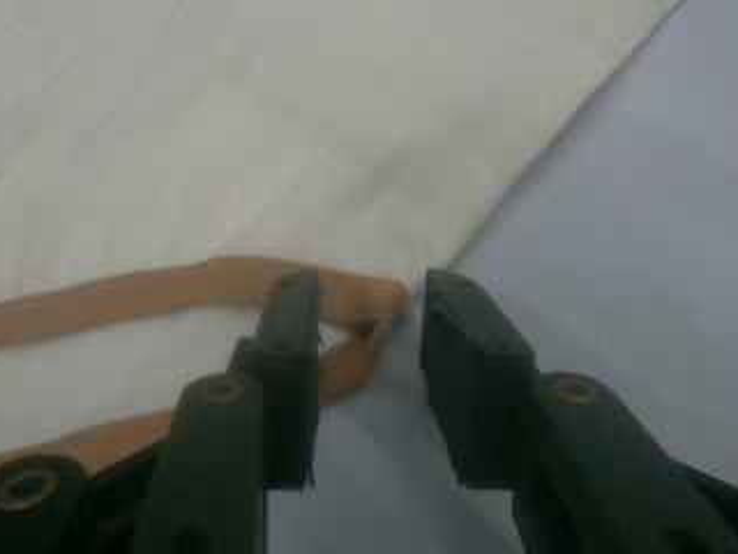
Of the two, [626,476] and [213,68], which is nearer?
[626,476]

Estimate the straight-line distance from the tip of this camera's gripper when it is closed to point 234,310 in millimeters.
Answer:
32

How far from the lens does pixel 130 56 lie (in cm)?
15.8

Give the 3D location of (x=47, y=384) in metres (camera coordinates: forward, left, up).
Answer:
(0.115, 0.078, -0.026)

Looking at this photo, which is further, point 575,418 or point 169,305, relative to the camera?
point 169,305

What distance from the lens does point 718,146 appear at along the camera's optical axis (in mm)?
136

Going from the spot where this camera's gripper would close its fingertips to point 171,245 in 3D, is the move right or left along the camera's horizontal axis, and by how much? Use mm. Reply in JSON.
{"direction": "left", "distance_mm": 51}

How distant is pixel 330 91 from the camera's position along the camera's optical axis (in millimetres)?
149

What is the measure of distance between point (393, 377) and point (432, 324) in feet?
0.05

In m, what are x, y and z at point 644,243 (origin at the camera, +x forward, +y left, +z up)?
(0.127, -0.066, 0.008)

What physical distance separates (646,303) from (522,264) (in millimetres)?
29

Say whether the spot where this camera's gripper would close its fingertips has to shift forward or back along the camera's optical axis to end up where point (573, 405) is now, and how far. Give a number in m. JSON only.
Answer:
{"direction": "back", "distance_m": 0.046}

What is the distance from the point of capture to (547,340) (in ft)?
0.39

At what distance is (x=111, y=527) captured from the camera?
0.06 metres

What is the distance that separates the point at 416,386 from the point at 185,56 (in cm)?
12.8

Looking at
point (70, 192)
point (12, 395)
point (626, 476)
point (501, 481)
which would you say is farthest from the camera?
point (70, 192)

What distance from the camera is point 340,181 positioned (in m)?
0.14

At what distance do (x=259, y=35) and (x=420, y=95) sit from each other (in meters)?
0.06

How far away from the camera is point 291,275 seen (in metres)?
0.10

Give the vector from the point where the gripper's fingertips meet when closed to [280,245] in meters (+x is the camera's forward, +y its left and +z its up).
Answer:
(0.011, 0.021, 0.014)

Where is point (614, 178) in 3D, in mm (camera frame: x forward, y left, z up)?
(134, -63, 25)

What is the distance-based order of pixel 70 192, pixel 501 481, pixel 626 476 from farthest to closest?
1. pixel 70 192
2. pixel 501 481
3. pixel 626 476

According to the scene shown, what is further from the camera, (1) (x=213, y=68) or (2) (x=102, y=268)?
(1) (x=213, y=68)

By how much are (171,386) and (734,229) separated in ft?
0.45

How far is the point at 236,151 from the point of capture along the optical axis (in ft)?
0.47

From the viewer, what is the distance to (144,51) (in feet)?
0.52

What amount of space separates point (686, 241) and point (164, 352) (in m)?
0.13
